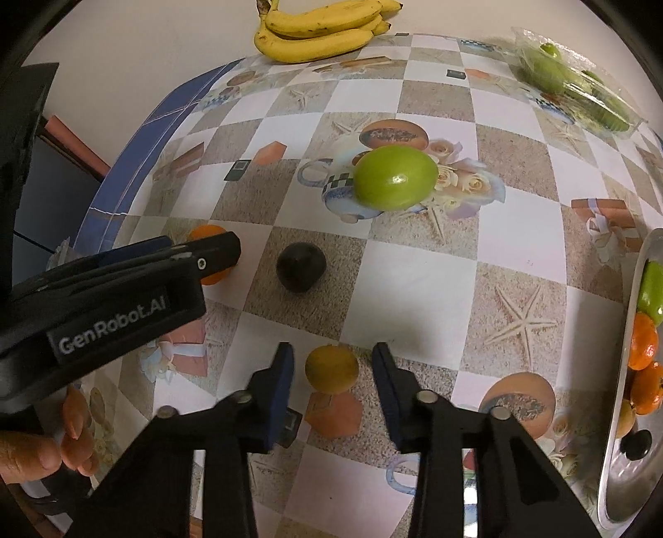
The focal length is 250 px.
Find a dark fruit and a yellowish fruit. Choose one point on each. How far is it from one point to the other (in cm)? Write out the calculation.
Dark fruit: at (302, 262), depth ~ 12.8 cm
Yellowish fruit: at (332, 366), depth ~ 11.2 cm
Difference in the image plane ~ 5.1 cm
Depth difference = 12.8 - 11.2 = 1.6 cm
Straight-line distance = sqrt(difference in the image plane**2 + depth difference**2) = sqrt(5.1**2 + 1.6**2) = 5.3 cm
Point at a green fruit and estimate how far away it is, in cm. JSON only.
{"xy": [394, 178], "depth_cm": 11.9}
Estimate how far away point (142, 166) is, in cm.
27.6
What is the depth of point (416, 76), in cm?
17.9
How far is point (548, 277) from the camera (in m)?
0.109
